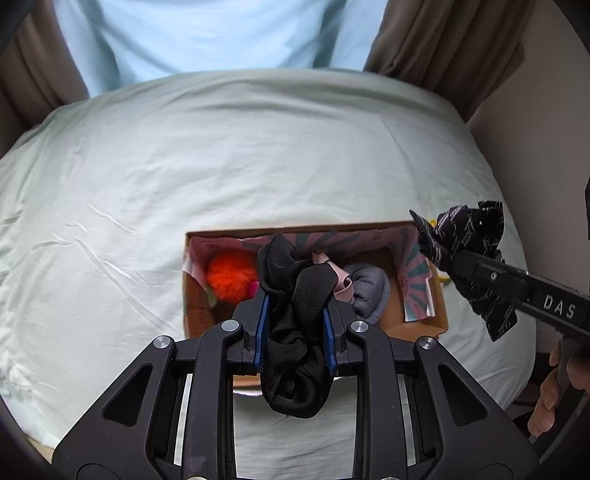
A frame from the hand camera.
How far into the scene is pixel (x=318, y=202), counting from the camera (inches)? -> Maybe 14.4 in.
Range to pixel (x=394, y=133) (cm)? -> Somewhere near 47.5 cm.
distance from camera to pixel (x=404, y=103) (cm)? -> Around 50.8 cm.
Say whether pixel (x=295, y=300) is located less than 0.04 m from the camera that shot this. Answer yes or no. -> no
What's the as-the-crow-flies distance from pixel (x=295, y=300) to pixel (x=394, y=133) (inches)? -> roughly 20.5 in
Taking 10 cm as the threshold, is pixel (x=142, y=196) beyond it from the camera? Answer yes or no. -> yes
